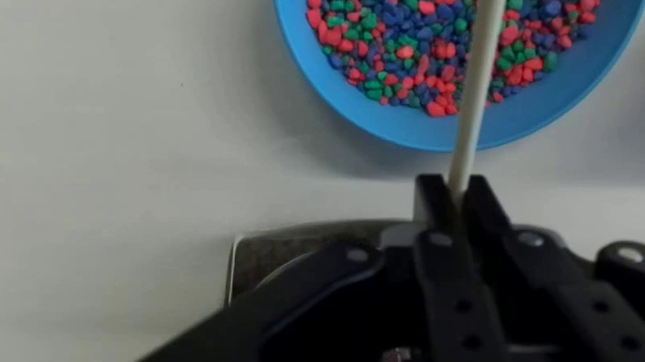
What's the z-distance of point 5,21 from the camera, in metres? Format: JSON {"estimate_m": 0.332}
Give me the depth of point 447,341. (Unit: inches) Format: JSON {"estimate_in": 3.5}
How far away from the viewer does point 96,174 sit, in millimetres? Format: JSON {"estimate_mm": 372}
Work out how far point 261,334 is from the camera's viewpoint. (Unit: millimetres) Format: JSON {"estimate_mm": 98}
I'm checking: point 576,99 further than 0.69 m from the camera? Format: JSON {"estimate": false}
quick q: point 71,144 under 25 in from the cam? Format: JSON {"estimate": true}
